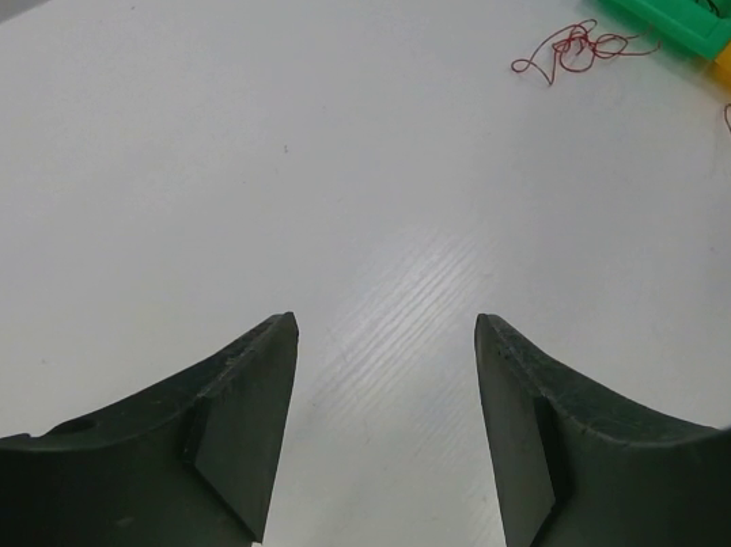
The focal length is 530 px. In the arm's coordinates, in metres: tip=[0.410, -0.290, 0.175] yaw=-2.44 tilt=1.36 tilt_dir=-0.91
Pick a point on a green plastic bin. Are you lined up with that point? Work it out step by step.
Green plastic bin: at (699, 26)
Spot straight below the gripper: (346, 424)
Offset right in the picture ≈ 0.266 m
Offset up in the picture ≈ 0.308 m
Picture right, in the arm's axes = (cos(yaw), sin(yaw)) = (cos(-2.44), sin(-2.44)) = (-0.764, -0.645)
Picture up, in the arm's axes = (-sin(yaw), cos(yaw)) = (0.645, -0.764)
Move = offset right × picture right + offset up × picture up = 0.266 × (-0.764, -0.645) + 0.308 × (0.645, -0.764) = (-0.005, -0.407) m
New position = tip + move = (0.410, -0.290) + (-0.005, -0.407) = (0.405, -0.697) m
Distance to move = √((-0.005)² + (-0.407)²) = 0.407 m
Lined up (within 0.02 m)? 0.407 ≥ 0.02, so no
